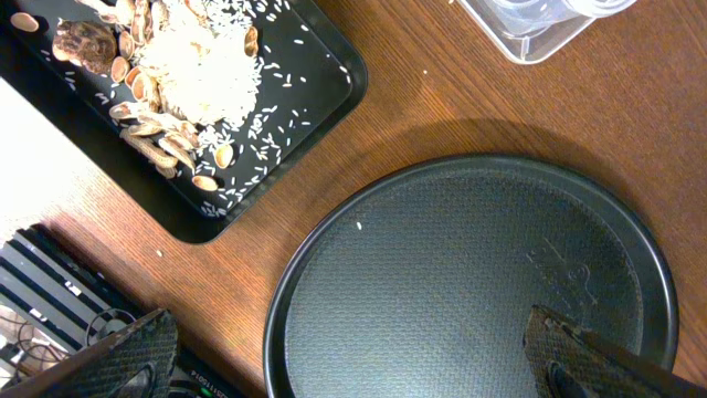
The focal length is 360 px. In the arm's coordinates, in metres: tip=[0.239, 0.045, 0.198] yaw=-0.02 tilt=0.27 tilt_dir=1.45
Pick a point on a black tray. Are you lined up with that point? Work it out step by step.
Black tray: pixel (479, 237)
Spot straight below the gripper: (347, 191)
Offset right in the image ≈ 0.116 m
Offset up in the image ≈ -0.039 m
Image right, in the arm's axes = (cos(yaw), sin(yaw)) = (cos(-0.02), sin(-0.02)) = (1.000, -0.020)
Image up, in the arm's axes = (-sin(yaw), cos(yaw)) = (0.020, 1.000)
Move = offset right × image right + offset up × image up = 0.116 × (1.000, -0.020) + (-0.039) × (0.020, 1.000) = (0.115, -0.041) m
Target = tip + move = (0.239, 0.045) + (0.115, -0.041) = (0.354, 0.004) m
Length of the move = √(0.115² + (-0.041)²) = 0.122 m
Lined up (within 0.02 m)? 0.122 ≥ 0.02, so no
